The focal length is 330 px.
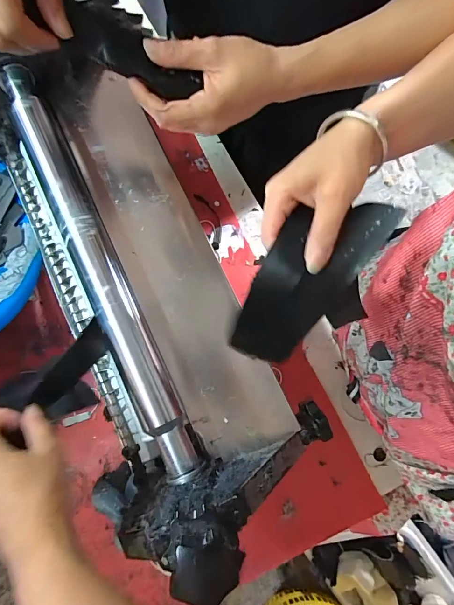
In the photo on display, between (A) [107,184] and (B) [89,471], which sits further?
(B) [89,471]

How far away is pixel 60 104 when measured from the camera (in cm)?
40.2

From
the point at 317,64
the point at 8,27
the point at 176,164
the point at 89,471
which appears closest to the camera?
the point at 8,27

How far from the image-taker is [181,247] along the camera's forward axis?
0.378 m

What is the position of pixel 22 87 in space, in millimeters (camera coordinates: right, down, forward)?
(-235, -241, 368)

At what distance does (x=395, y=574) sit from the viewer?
1078 mm

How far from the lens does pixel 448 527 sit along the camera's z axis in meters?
0.462

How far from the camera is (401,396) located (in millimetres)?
365

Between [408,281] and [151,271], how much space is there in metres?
0.262

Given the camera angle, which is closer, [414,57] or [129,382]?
[129,382]

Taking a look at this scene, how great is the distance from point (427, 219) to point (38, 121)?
1.308 ft

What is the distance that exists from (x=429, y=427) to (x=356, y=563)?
1.029m

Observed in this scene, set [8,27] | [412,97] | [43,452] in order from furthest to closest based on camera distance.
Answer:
[412,97] → [8,27] → [43,452]

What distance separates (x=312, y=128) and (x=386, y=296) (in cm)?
35.5

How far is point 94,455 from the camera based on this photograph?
46.6cm

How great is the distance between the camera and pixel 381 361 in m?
0.406

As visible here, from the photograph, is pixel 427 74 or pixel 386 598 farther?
pixel 386 598

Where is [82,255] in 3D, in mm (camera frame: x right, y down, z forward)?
(-145, -45, 315)

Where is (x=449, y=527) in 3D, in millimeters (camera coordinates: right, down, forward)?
(293, 305, 461)

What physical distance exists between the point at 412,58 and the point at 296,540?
0.593m

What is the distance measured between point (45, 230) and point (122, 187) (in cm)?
10.8

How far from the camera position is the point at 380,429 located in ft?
1.513

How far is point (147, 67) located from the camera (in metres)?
0.309
